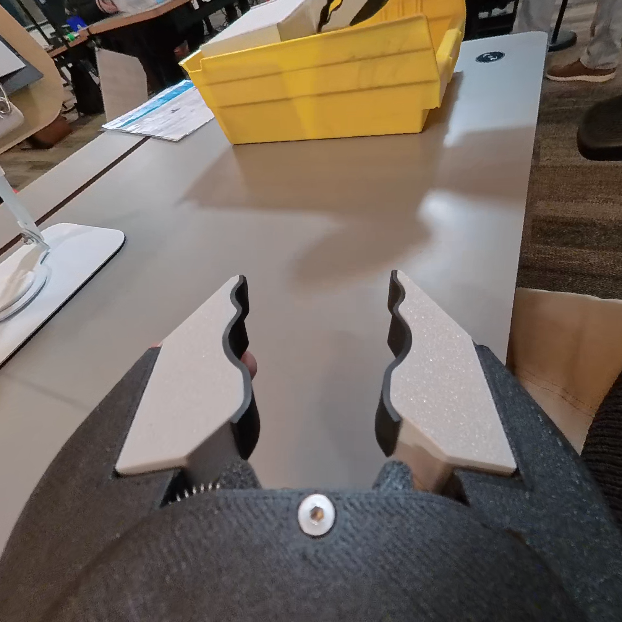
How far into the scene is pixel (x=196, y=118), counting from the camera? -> 54.8 cm
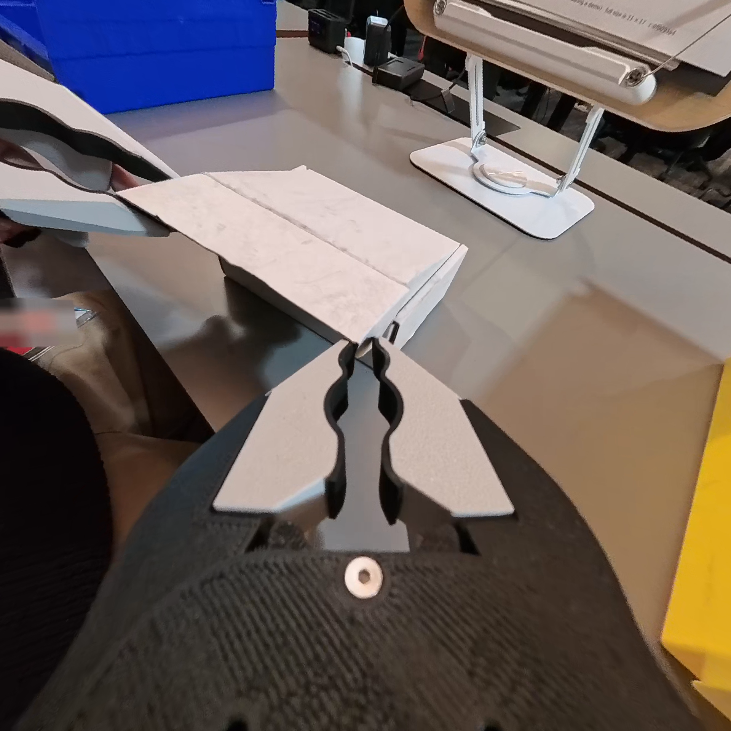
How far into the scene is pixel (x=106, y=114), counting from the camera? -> 36.7 cm
